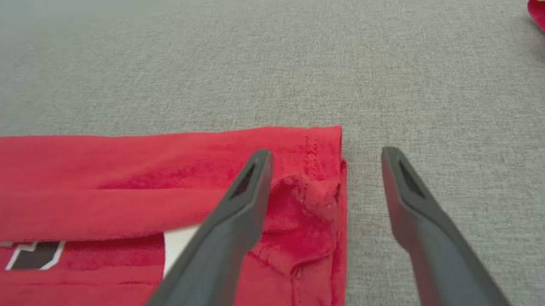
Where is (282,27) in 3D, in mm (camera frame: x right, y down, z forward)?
(9, -111, 267)

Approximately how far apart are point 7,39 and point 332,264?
484 millimetres

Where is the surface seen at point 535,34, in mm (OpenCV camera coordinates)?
(190, -85, 193)

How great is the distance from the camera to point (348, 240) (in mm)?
141

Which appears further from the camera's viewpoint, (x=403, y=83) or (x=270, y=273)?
(x=403, y=83)

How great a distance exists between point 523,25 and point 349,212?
204mm

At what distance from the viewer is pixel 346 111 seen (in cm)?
18.5

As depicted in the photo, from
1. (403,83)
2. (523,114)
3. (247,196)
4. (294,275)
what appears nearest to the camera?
(247,196)

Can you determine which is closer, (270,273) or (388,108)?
(270,273)

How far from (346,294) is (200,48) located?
224mm

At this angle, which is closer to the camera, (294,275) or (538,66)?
(294,275)

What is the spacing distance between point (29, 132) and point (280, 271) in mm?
224

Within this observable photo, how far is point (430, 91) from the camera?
0.592 feet

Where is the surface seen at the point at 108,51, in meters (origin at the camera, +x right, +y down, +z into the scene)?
(-0.154, -0.097, 0.306)

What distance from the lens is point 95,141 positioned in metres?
0.20

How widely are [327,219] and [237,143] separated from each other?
64 mm

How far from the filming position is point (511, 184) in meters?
0.14

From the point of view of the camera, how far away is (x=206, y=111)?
0.21 m

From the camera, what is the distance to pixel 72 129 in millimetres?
236

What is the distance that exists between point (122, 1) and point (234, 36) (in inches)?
25.05

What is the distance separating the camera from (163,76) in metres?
0.25

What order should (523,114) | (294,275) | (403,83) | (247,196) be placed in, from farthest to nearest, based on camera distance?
1. (403,83)
2. (523,114)
3. (294,275)
4. (247,196)

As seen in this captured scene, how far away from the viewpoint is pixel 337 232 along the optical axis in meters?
0.14
